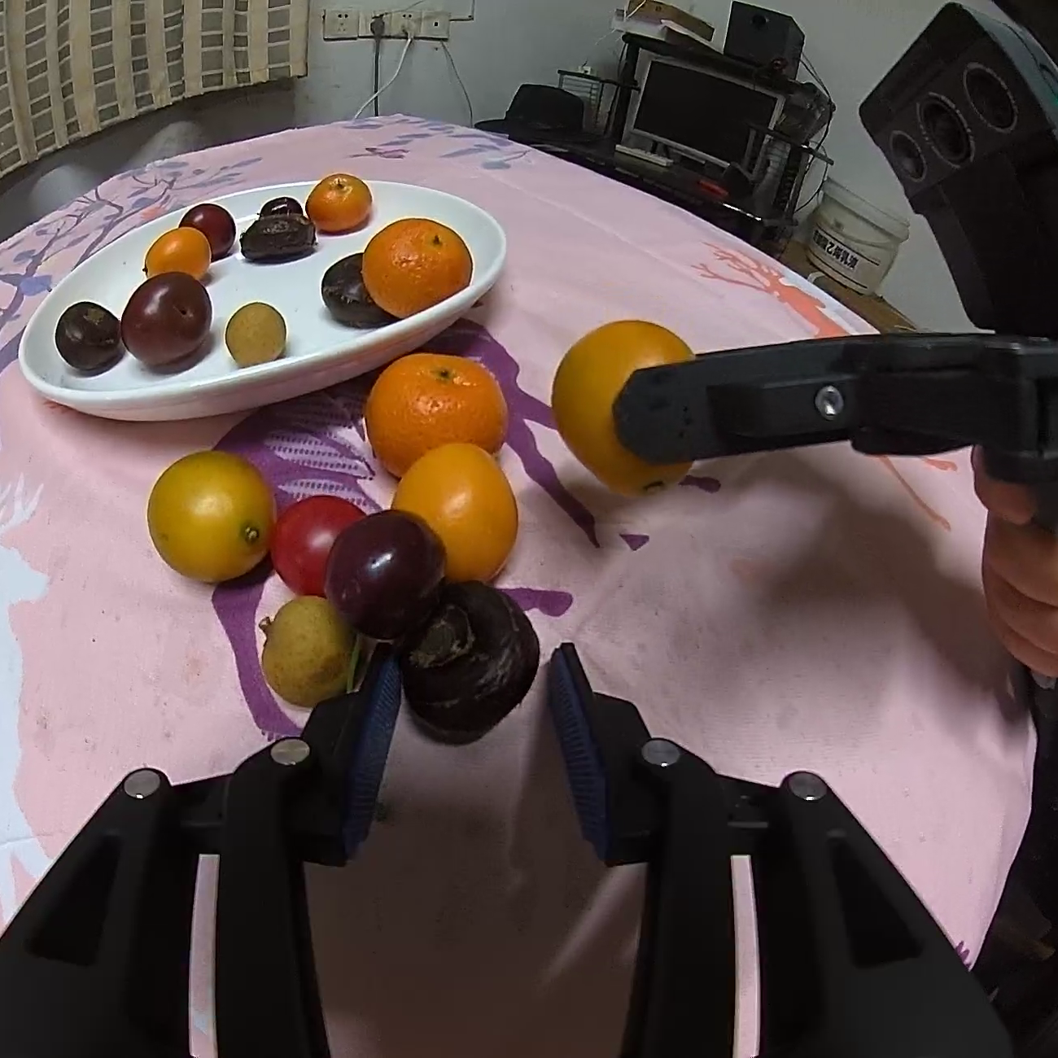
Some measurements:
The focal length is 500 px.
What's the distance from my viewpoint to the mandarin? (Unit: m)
Around 0.141 metres
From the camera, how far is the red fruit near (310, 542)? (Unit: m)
Around 0.118 metres
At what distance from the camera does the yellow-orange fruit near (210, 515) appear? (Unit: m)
Around 0.116 metres
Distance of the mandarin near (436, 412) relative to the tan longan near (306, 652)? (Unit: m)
Around 0.076 metres
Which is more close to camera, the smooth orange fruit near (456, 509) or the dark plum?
The dark plum
